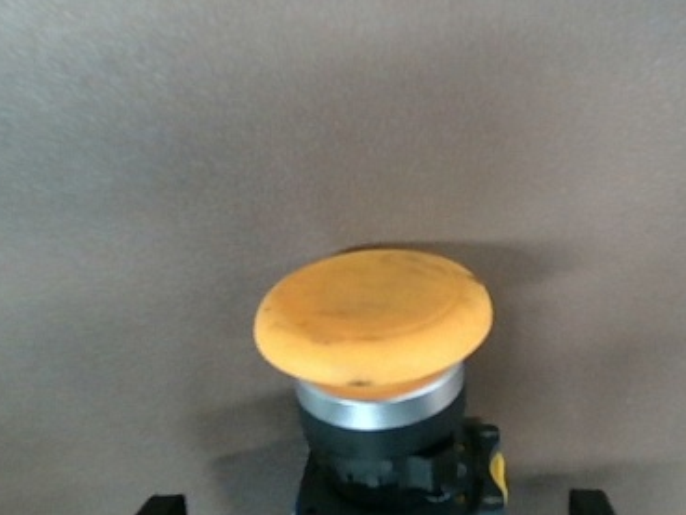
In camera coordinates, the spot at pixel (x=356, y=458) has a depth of 122 millimeters.
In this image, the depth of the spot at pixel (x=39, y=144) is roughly 139 millimeters.
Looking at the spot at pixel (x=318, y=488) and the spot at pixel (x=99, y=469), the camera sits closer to the spot at pixel (x=318, y=488).
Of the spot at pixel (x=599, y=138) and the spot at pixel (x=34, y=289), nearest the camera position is the spot at pixel (x=599, y=138).
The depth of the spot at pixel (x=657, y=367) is 137 millimeters.
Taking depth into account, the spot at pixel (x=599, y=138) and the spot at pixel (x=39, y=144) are 102 millimeters apart.
